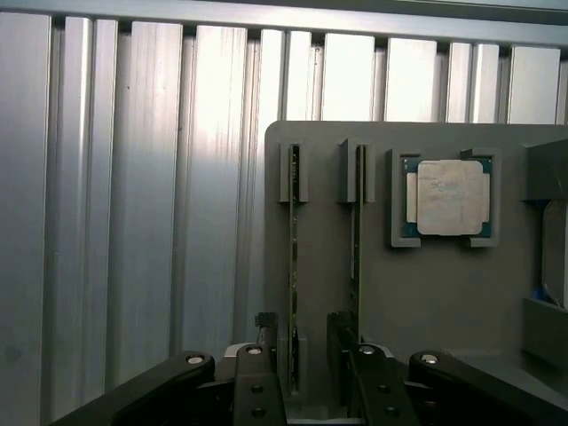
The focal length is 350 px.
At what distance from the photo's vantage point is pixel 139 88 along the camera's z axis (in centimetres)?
21.4

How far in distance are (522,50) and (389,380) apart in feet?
0.767

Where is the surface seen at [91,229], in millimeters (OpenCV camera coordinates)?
(-119, 7, 215)

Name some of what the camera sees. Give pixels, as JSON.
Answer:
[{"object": "ram", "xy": [294, 249]}]

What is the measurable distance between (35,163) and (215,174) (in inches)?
4.35

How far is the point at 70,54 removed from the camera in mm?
212

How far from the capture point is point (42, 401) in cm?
21.7

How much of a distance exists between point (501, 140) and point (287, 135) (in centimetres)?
13.2

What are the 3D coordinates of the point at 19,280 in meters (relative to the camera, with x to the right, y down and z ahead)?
(-0.164, 0.040, 0.215)

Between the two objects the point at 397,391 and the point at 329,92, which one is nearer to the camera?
the point at 397,391

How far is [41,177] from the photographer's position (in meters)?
0.213

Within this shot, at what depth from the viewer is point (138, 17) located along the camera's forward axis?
0.697ft

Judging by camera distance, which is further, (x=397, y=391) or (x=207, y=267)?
(x=207, y=267)

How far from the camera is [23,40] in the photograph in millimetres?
211

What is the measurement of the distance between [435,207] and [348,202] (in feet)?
0.162

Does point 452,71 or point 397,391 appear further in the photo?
point 452,71

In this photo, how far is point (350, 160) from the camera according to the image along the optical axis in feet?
0.630

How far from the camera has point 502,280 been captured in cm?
21.4
